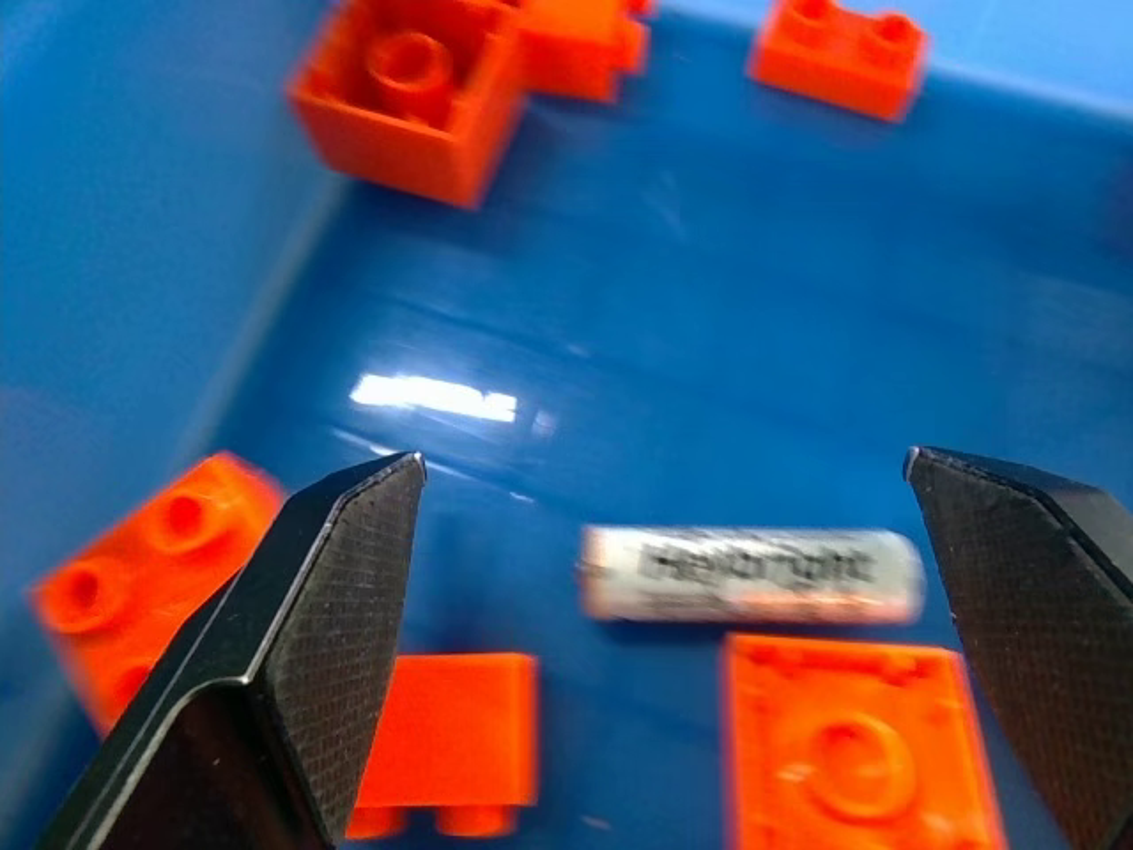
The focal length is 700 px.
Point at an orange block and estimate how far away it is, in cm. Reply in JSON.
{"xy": [855, 742], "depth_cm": 9.7}
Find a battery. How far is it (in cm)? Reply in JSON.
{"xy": [643, 574], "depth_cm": 11.4}
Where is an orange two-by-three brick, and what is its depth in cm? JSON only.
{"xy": [112, 606], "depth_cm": 9.7}
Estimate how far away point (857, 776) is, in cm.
9.5
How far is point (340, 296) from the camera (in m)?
0.146
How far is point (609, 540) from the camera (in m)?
0.118
